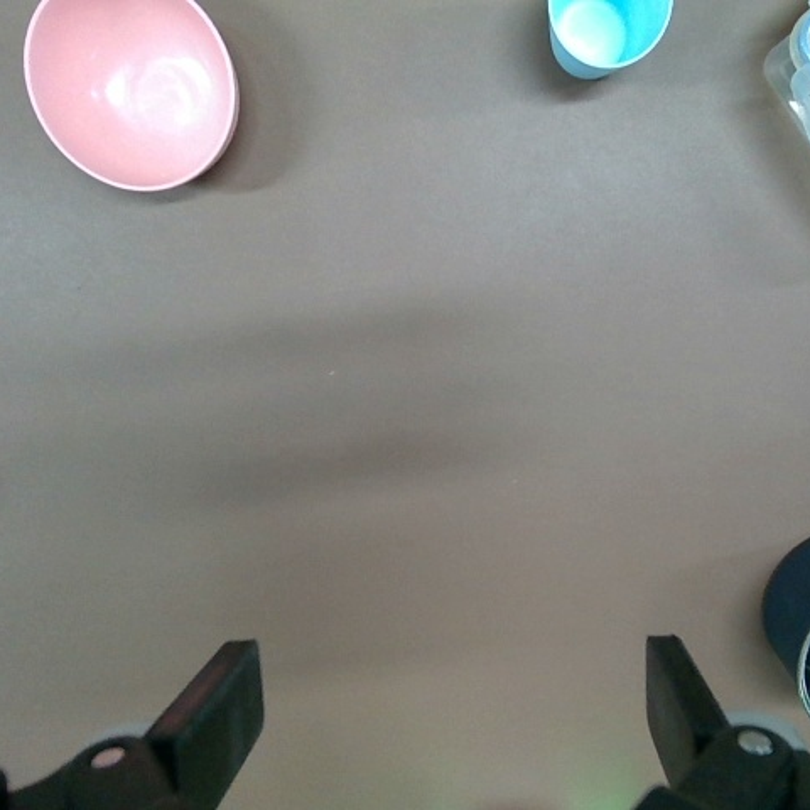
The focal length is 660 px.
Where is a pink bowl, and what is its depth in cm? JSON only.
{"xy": [130, 80], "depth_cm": 46.1}
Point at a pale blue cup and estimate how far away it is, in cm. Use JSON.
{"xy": [599, 34], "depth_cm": 46.3}
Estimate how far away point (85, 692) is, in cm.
61.2
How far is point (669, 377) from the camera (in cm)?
53.9
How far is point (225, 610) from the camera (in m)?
0.590
